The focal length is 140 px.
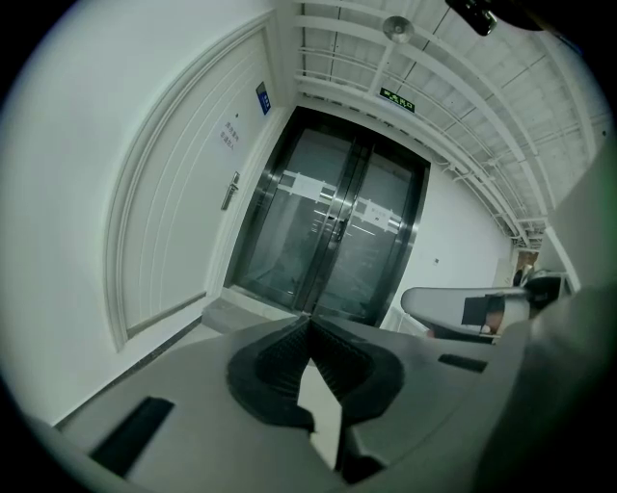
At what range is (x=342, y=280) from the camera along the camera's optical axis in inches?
62.78

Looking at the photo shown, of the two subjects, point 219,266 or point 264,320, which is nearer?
point 219,266

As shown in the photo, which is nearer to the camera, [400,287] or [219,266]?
[219,266]

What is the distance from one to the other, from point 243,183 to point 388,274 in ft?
6.057

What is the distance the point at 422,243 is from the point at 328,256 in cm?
119.9

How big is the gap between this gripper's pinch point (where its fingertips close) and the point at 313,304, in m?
1.613

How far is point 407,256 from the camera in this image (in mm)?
1506

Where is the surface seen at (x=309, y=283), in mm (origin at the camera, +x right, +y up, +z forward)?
(22, -421, 1588)

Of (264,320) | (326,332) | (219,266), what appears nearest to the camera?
(326,332)

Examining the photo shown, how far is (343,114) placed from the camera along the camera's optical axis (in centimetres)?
144.6

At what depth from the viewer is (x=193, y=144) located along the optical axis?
21.94 inches

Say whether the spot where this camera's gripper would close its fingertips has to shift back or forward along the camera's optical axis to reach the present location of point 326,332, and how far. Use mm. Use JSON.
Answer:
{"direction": "back", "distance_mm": 22}

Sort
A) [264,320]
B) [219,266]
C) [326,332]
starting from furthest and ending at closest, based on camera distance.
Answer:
[264,320] → [219,266] → [326,332]

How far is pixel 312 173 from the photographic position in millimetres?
1554

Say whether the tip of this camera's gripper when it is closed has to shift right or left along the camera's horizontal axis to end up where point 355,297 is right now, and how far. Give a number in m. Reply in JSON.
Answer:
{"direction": "right", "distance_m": 0.546}

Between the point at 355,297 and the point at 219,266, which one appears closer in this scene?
the point at 219,266

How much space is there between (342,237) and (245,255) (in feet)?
3.624

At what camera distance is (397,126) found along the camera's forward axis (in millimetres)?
1333

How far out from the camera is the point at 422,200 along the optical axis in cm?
151.8

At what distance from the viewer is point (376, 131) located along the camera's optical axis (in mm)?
1452

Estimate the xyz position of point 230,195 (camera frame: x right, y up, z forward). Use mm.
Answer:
(-650, 424, 1106)

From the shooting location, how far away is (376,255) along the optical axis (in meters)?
1.592

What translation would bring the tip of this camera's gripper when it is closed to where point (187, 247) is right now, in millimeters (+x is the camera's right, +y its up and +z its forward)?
(-838, 40, 724)

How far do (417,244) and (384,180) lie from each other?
2.878ft

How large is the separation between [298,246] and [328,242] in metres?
0.331

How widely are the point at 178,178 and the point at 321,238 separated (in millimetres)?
1325

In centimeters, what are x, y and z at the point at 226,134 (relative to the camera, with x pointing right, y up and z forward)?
(-53.5, 73.3, 73.5)
